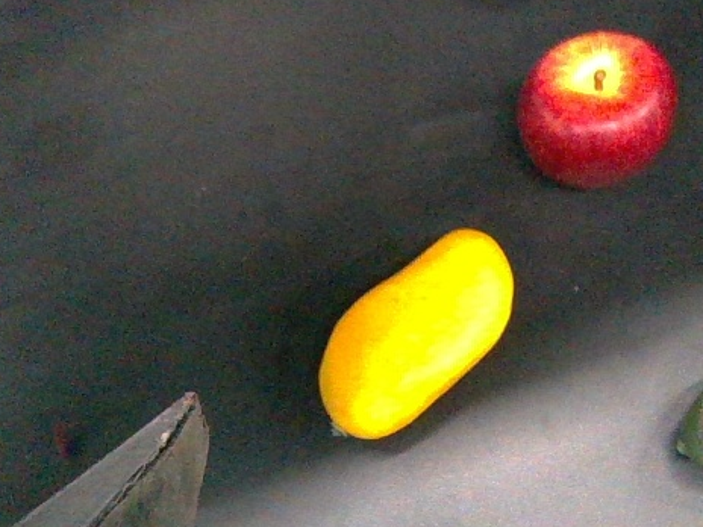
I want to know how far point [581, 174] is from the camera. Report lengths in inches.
12in

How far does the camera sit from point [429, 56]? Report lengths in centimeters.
40cm

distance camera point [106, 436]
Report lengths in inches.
13in

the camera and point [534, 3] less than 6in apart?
no

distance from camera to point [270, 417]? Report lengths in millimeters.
316mm

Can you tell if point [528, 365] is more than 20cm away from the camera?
yes

